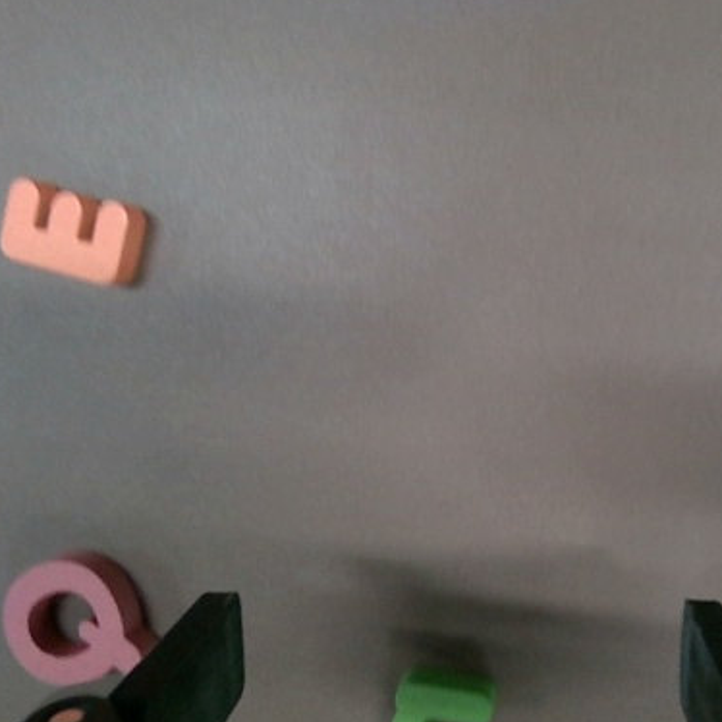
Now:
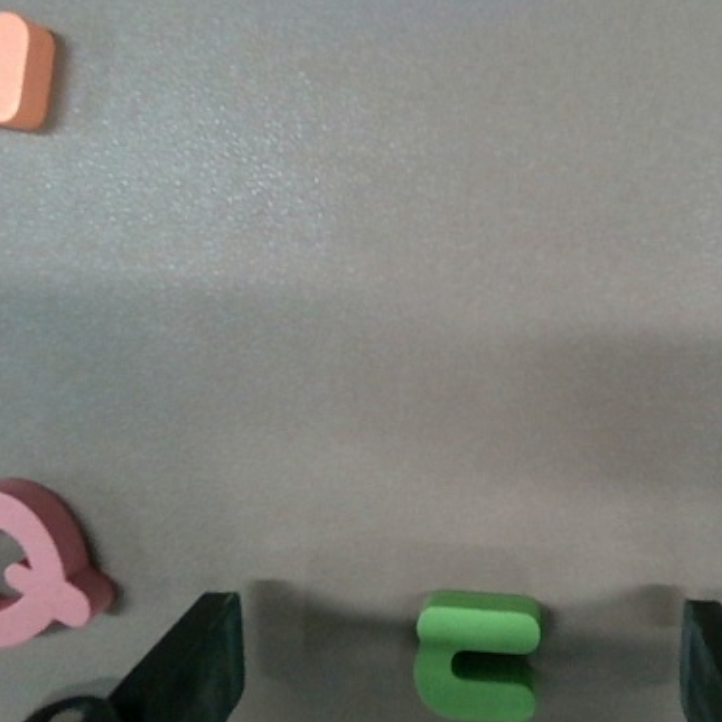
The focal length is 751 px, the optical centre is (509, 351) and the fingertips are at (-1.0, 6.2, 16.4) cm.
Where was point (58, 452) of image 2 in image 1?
[124, 531]
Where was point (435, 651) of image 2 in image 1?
[408, 718]
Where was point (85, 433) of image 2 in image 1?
[146, 515]
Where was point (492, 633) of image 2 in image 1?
[455, 708]
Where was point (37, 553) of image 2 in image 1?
[103, 613]
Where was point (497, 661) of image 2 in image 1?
out of view
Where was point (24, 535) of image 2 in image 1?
[94, 598]
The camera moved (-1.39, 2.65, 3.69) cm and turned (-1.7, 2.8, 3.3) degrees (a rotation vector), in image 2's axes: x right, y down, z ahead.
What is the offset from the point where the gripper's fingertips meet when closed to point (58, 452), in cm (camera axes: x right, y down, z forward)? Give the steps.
Match in image 1: (124, 531)
Lens distortion: small
Corrected for the turn = (124, 531) rotated by (1.7, -2.8, -3.3) degrees = (90, 535)
Disparity in y = 535 - 452 = 83 px
Pixels from centre = 535 - 351 = 184 px
Depth = (focal length * move down - pixels from centre * move ahead) / disparity = (751 * 2.65 - 184 * 3.69) / 83 = (1990.15 - 678.96) / 83 = 1311.19 / 83 = 15.8 cm
Right of the camera = (x - centre x) * depth / focal length = (58 - 509) * 15.8 / 751 = -9.5 cm
Down from the camera = (y - centre y) * depth / focal length = (452 - 351) * 15.8 / 751 = 2.1 cm
From the fingertips = (right, down, depth) - fingertips = (-9.5, 2.1, 15.8) - (-1.0, 6.2, 16.4) = (-8.5, -4.1, -0.6) cm
Would closing now pinch that exact spot? no
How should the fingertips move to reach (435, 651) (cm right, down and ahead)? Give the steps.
Match in image 1: (408, 718)
Lens distortion: small
Corrected for the turn = (408, 718) rotated by (1.7, -2.8, -3.3) degrees = (393, 699)
Disparity in y = 699 - 651 = 48 px
Pixels from centre = 699 - 351 = 348 px
Depth = (focal length * move down - pixels from centre * move ahead) / disparity = (751 * 2.65 - 348 * 3.69) / 48 = (1990.15 - 1284.12) / 48 = 706.03 / 48 = 14.7 cm
Right of the camera = (x - centre x) * depth / focal length = (435 - 509) * 14.7 / 751 = -1.4 cm
Down from the camera = (y - centre y) * depth / focal length = (651 - 351) * 14.7 / 751 = 5.9 cm
From the fingertips = (right, down, depth) - fingertips = (-1.4, 5.9, 14.7) - (-1.0, 6.2, 16.4) = (-0.4, -0.3, -1.7) cm
Would closing now pinch that exact spot? yes
